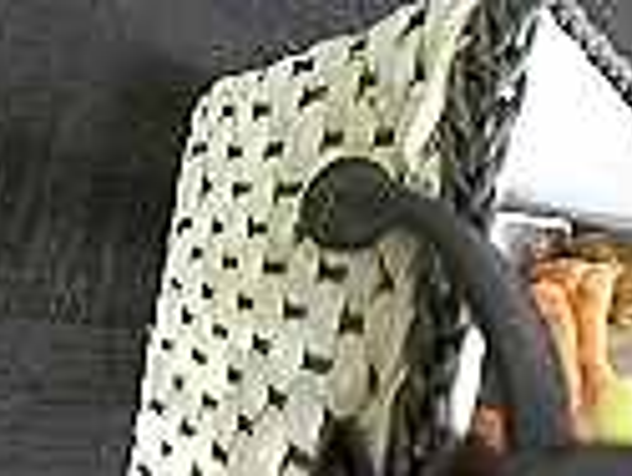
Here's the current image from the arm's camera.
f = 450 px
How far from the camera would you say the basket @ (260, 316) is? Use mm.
roughly 183 mm
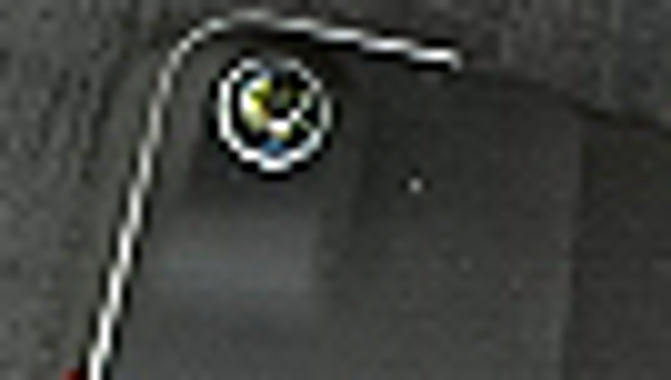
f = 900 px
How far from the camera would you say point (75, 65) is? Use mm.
roughly 706 mm
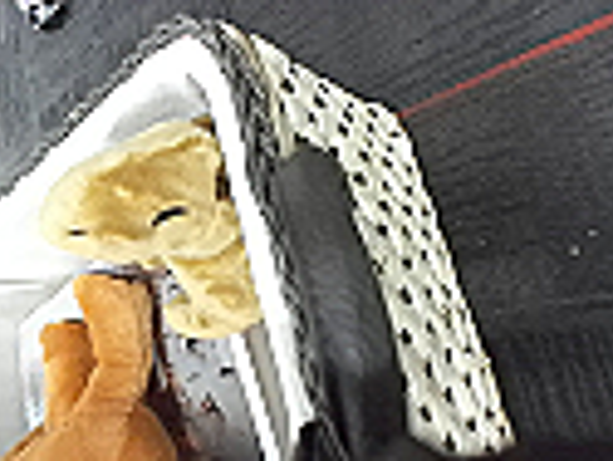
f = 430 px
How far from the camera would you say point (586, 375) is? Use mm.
roughly 388 mm
